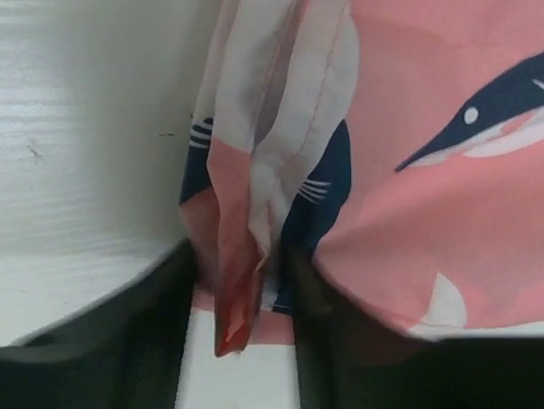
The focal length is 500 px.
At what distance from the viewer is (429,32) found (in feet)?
0.431

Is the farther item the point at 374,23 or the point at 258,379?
the point at 258,379

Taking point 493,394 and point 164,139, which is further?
point 164,139

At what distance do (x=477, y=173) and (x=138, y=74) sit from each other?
0.366 feet

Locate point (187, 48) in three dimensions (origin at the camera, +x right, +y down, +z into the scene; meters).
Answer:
(-0.020, -0.036, 0.114)

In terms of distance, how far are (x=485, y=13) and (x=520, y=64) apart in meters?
0.021

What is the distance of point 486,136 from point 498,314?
0.290ft

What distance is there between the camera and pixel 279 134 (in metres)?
0.133

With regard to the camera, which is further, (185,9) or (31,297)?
(31,297)

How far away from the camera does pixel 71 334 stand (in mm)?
76

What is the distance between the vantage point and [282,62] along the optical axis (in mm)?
124

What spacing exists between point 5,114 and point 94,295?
0.222ft

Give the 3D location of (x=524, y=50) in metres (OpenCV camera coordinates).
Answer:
(0.071, -0.044, 0.140)

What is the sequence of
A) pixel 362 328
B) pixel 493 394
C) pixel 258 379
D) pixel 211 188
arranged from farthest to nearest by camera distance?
1. pixel 258 379
2. pixel 211 188
3. pixel 362 328
4. pixel 493 394

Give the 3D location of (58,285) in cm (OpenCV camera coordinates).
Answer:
(-6.6, 2.5, 15.3)

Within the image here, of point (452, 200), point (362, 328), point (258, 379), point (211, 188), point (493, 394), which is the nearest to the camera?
point (493, 394)

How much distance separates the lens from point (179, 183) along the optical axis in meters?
0.138

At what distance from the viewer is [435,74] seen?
0.454 ft

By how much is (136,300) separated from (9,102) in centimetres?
5.7

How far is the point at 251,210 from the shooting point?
0.137 metres

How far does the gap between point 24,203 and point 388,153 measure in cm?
10.4

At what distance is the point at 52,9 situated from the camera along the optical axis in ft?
0.334

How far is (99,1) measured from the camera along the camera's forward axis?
0.103 metres
